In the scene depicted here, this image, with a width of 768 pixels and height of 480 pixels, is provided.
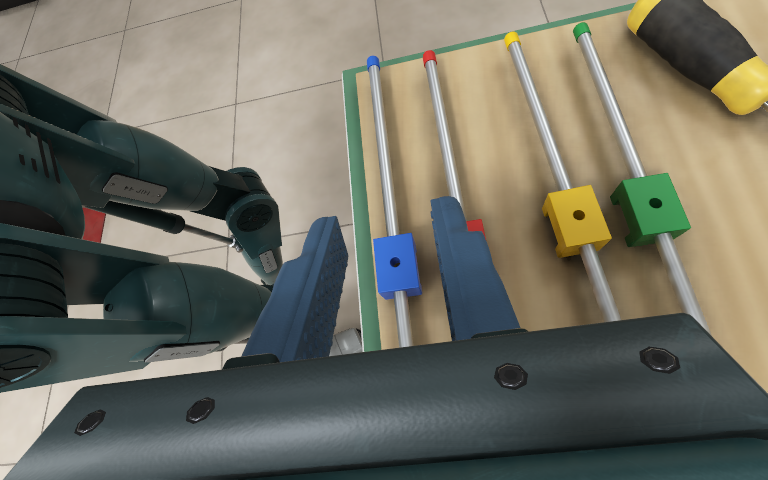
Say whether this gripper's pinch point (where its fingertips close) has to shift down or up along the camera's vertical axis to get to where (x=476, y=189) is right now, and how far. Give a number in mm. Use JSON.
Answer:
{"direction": "up", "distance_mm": 29}

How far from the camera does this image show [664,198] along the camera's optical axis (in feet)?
0.680

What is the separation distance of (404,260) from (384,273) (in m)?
0.014

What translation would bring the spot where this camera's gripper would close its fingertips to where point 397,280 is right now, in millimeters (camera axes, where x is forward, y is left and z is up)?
(67, -6, -28)

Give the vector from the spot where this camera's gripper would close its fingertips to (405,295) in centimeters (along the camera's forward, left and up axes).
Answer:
(6.7, -1.1, -3.7)

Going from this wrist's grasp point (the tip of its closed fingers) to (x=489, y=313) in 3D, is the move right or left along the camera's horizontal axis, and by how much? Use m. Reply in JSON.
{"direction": "right", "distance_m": 0.022}

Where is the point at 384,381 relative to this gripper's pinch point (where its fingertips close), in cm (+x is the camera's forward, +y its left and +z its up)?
(-9.2, 0.1, -2.7)

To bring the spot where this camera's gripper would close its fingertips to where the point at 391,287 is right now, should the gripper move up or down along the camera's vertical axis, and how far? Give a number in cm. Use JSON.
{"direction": "down", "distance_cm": 3.2}

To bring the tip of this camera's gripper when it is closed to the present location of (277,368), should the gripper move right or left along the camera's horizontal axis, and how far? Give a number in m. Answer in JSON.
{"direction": "left", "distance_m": 0.020}

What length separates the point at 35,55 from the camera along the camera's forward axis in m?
1.907

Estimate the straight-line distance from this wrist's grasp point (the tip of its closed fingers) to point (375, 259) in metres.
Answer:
0.076

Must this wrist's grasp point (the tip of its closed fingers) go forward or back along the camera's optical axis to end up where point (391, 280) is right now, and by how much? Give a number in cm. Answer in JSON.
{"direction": "forward", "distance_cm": 6.8}

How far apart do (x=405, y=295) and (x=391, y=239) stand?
3.5cm

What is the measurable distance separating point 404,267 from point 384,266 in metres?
0.012

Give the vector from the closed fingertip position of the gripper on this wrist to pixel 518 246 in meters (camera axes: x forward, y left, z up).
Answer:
(0.082, -0.082, -0.009)

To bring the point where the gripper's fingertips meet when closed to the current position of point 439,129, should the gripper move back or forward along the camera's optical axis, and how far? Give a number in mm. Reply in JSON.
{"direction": "forward", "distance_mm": 101}

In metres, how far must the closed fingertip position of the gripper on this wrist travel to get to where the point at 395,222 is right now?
0.084

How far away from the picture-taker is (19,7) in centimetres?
209.2

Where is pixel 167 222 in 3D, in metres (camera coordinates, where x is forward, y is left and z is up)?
(0.676, 0.385, 0.031)

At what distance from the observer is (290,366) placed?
0.067 m
